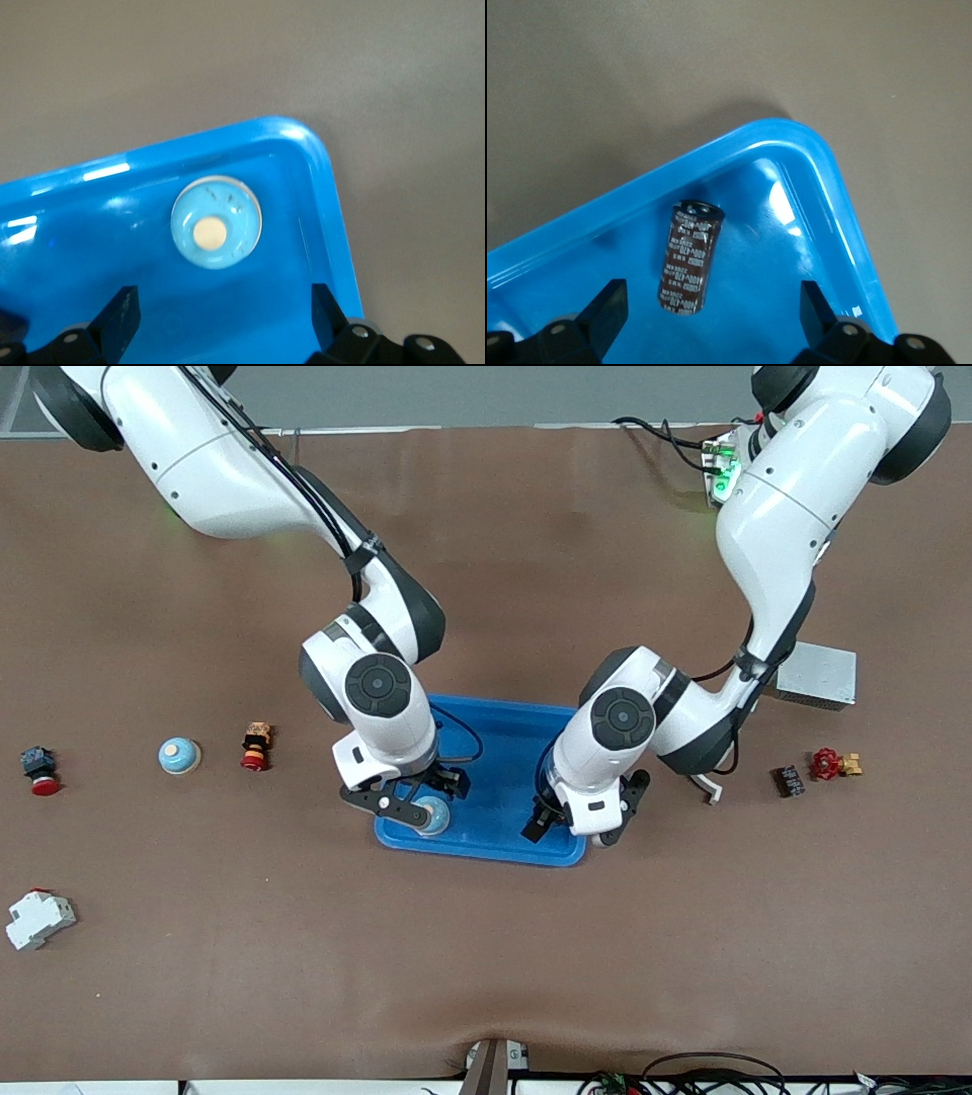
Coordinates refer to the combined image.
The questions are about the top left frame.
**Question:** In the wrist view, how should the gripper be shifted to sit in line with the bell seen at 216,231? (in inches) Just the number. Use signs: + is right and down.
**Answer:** [-0.2, -1.1]

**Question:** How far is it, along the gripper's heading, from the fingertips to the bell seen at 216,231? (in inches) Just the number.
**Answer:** 0.6

